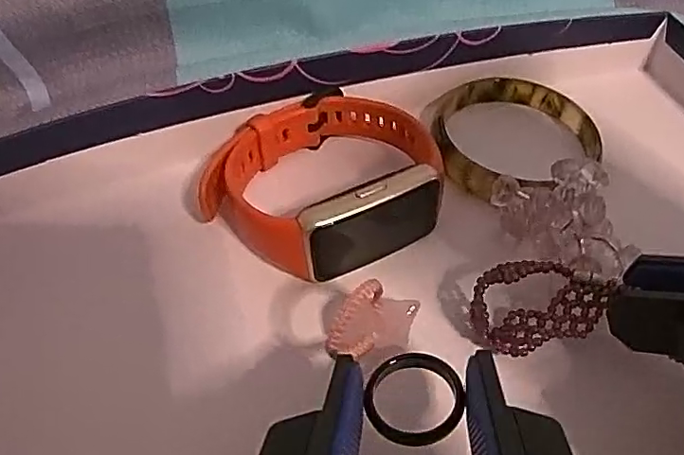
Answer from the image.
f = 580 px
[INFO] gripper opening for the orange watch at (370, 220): 0.07 meters.
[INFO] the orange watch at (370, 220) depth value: 0.16 meters.
